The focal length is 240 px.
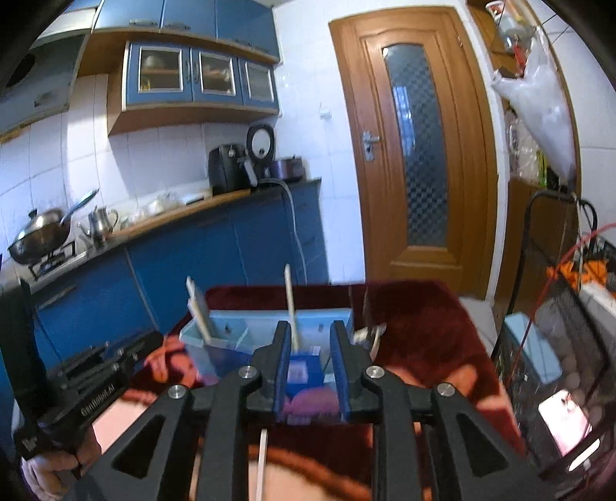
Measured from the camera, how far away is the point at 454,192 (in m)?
1.107

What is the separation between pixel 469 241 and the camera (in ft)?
3.807

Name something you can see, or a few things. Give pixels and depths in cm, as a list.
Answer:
- thin white utensil (263, 459): 18.1 cm

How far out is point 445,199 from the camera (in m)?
1.154

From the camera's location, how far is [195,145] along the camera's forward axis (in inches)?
47.39

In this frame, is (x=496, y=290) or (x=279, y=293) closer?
(x=279, y=293)

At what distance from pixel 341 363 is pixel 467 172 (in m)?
1.394

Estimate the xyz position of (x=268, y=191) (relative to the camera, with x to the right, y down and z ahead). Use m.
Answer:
(-0.194, -0.370, 1.095)

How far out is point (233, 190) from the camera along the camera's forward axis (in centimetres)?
115.4

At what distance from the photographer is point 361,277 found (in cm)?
166.3

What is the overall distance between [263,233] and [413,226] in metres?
0.881

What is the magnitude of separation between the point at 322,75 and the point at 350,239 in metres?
1.154

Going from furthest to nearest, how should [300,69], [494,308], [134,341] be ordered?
[300,69] → [494,308] → [134,341]

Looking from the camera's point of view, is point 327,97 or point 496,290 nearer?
point 496,290

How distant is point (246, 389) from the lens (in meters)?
0.071

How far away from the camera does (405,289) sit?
18.05 inches

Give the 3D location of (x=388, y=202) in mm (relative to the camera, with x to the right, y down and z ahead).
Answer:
(478, -393, 1326)

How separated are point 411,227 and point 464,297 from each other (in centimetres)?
59.6
